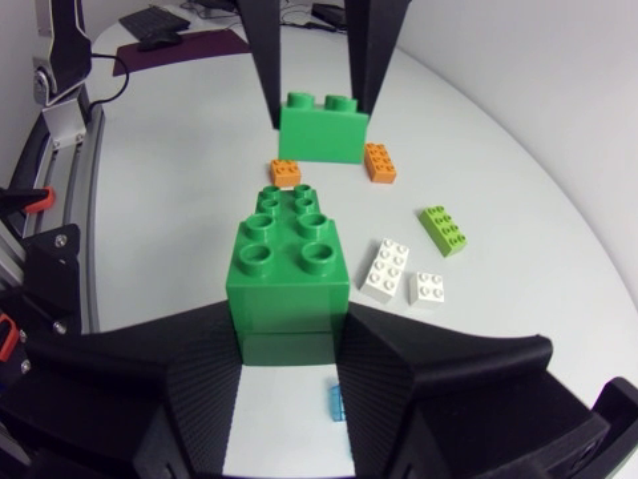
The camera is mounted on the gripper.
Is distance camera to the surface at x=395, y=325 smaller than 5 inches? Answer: Yes.
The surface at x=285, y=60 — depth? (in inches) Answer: 24.2
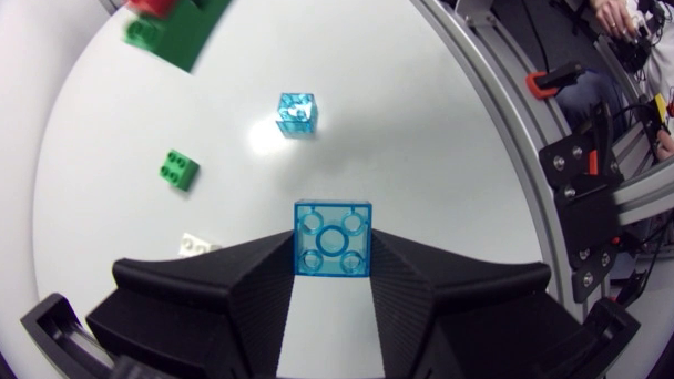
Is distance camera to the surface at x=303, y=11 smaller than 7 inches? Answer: No.
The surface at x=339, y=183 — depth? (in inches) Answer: 8.6
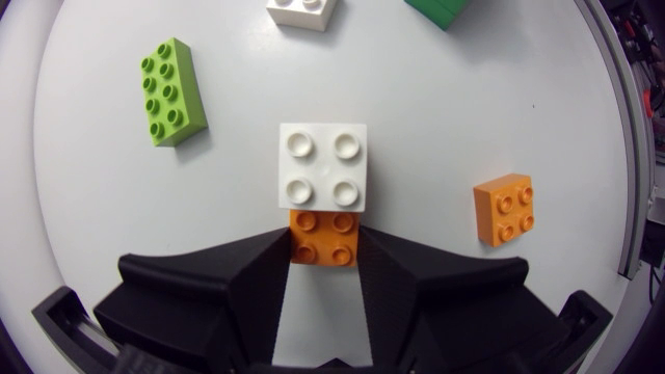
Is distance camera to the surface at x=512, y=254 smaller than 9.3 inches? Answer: Yes.
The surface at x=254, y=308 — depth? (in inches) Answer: 1.9
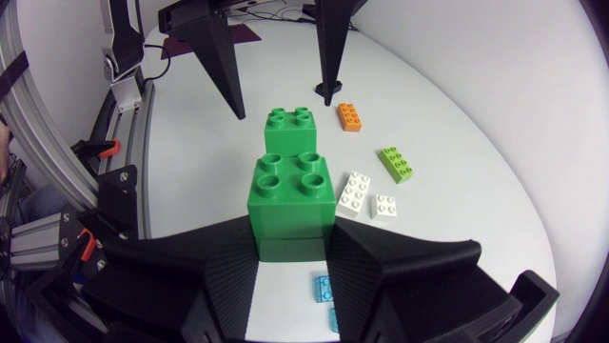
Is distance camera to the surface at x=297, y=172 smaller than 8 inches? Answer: Yes.
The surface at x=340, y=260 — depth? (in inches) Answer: 2.8
